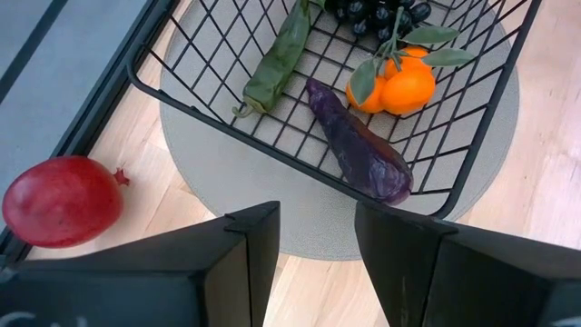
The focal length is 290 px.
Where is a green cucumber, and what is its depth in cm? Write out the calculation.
Location: (276, 54)
Opposite edges: (265, 54), (293, 70)
Span in pixels = √((293 - 265)² + (70 - 54)²) = 32 px
True span ≈ 3.3 cm
Distance from the camera = focal length × true span / span in pixels = 290 × 3.3 / 32 = 29.9 cm
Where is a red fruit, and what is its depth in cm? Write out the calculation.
Location: (62, 200)
Opposite edges: (52, 248), (74, 155)
Span in pixels = √((74 - 52)² + (248 - 155)²) = 96 px
True span ≈ 7.8 cm
Distance from the camera = focal length × true span / span in pixels = 290 × 7.8 / 96 = 23.6 cm
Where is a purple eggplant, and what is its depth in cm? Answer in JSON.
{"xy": [358, 149], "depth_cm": 23.4}
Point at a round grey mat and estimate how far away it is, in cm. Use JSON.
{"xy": [300, 213], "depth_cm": 29.1}
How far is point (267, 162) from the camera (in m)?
0.309
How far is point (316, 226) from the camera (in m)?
0.287
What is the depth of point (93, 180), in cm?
24.9
